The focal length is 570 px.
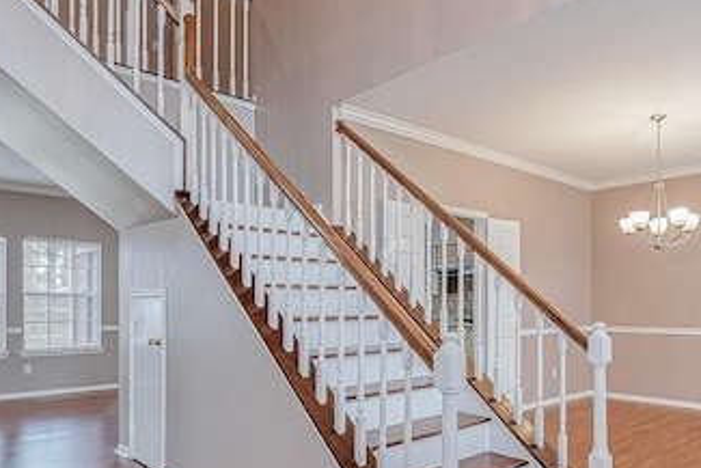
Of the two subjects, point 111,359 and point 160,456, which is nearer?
point 160,456

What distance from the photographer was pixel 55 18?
3387mm

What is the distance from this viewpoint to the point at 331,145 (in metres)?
4.31

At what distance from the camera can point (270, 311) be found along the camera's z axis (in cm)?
286

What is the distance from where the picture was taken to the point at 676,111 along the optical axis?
162 inches

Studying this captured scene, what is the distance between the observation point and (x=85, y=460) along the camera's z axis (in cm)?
428

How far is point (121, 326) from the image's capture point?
4.45m

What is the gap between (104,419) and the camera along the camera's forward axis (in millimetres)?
5825

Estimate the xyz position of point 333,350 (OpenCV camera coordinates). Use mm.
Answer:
(-78, 654, 3105)

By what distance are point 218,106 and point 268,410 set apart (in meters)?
1.78

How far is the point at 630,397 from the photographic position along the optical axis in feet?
19.1

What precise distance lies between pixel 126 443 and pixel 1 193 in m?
4.41

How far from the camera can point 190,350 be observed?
3.41m

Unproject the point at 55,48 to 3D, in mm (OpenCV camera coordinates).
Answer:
(-1523, -947, 3377)

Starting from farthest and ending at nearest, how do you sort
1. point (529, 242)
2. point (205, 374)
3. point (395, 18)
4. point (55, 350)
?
point (55, 350)
point (529, 242)
point (395, 18)
point (205, 374)

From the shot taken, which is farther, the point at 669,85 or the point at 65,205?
the point at 65,205

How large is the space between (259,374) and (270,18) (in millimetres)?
3467

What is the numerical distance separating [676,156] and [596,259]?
1.53 m

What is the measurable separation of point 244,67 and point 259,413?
3479 millimetres

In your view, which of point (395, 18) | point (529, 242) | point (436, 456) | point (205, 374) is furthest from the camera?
point (529, 242)

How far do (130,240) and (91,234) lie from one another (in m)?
4.04

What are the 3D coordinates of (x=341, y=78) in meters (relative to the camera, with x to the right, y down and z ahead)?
(-0.02, -1.09, 4.30)

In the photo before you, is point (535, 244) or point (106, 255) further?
point (106, 255)
